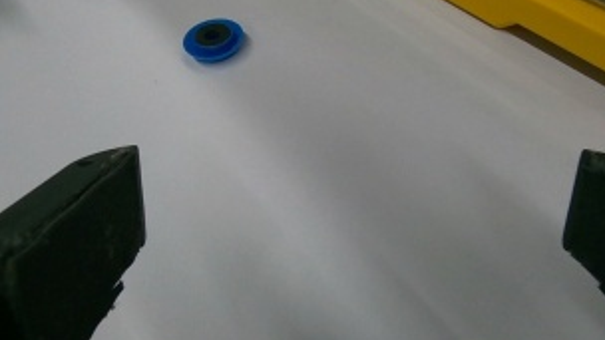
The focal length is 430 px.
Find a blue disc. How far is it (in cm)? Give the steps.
Pixel: (215, 36)
Edges: (185, 50), (241, 31)
Size in the image = √((241 - 185)² + (50 - 31)²) = 59 px
Real size ≈ 2.9 cm
Depth = focal length × real size / size in the image = 430 × 2.9 / 59 = 21.1 cm
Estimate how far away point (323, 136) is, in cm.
17.6
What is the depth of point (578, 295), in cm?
13.1
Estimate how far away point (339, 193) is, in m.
0.159
